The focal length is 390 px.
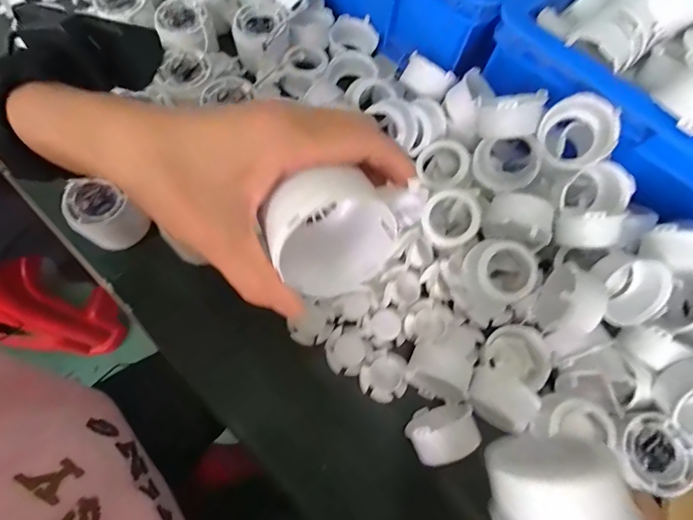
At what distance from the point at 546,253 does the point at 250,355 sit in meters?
0.32

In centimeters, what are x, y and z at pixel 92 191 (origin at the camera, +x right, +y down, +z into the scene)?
(-22.2, -6.0, 33.2)

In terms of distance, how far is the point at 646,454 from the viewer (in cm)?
30.2

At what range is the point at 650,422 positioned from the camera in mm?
309

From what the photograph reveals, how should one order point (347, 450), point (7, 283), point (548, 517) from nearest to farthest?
point (548, 517) → point (347, 450) → point (7, 283)

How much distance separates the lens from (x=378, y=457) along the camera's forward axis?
15.67 inches

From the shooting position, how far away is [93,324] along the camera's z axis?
911 millimetres

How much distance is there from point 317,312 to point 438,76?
0.840ft

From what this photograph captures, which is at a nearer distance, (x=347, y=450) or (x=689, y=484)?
(x=689, y=484)

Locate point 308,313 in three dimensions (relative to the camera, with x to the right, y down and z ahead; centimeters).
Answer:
(-3.5, 4.8, 34.8)

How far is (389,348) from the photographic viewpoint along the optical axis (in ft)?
1.17

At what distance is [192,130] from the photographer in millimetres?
158

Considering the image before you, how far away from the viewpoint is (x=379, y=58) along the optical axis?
0.46 metres

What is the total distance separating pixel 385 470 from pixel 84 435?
0.889ft

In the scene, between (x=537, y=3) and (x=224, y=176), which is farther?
(x=537, y=3)

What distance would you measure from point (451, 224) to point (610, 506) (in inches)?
10.02

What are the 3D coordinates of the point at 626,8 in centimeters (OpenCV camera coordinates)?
(22.5, -20.3, 33.2)

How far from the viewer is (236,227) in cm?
16.8

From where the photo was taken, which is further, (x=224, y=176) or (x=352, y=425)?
(x=352, y=425)

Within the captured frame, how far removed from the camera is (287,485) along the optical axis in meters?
0.40

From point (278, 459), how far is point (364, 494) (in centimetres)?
9.6

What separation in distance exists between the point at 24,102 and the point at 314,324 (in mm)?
249

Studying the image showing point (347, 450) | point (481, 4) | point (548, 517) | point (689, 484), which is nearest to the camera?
point (548, 517)
